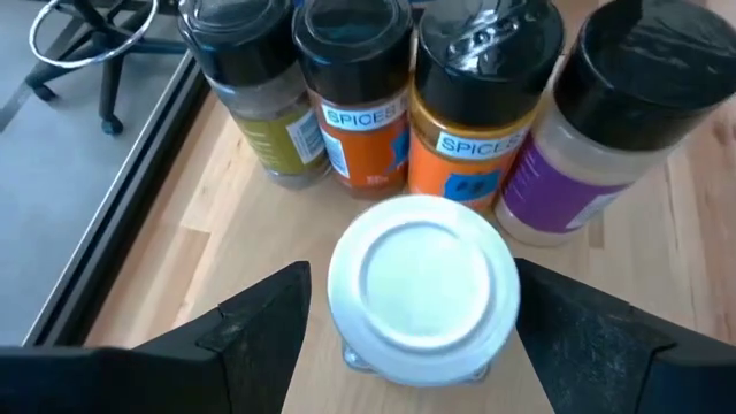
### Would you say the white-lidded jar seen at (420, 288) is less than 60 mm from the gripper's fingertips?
Yes

